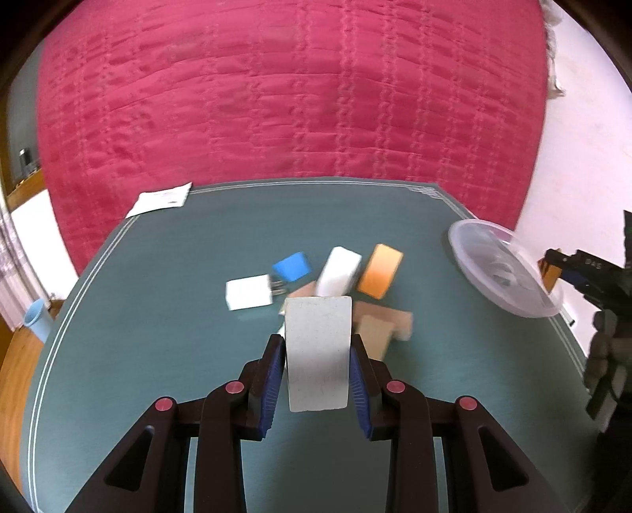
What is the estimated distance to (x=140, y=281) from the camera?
0.871ft

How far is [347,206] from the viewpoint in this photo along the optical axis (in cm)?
43.2

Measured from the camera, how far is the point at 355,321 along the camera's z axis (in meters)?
0.223

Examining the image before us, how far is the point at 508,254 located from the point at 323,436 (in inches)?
17.02

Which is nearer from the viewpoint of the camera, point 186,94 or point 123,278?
point 123,278

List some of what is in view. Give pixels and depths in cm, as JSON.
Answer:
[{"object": "blue block", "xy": [292, 266], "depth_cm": 28.1}, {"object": "white block", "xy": [338, 270], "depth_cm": 25.6}, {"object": "bowl", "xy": [501, 268], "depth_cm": 31.4}, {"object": "green table", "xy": [157, 335], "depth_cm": 20.9}, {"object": "pale grey-white block", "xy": [318, 351], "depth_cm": 10.6}, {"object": "orange block", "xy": [380, 270], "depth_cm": 26.4}]

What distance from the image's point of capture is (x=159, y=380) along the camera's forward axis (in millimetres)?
172

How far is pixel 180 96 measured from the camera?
14.43 inches

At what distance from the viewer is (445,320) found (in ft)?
0.794

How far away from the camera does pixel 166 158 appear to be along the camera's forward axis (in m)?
0.448

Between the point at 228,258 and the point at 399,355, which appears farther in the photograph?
the point at 228,258

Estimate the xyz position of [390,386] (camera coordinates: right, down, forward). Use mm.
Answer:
(26, 39, 77)

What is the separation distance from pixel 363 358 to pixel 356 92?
22.29 inches

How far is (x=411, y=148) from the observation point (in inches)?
21.06

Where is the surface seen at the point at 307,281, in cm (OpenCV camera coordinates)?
(-1.3, 0.6, 28.1)

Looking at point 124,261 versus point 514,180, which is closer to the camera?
point 124,261

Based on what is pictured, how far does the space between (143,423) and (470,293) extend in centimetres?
33.9

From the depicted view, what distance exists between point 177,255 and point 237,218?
0.409 feet
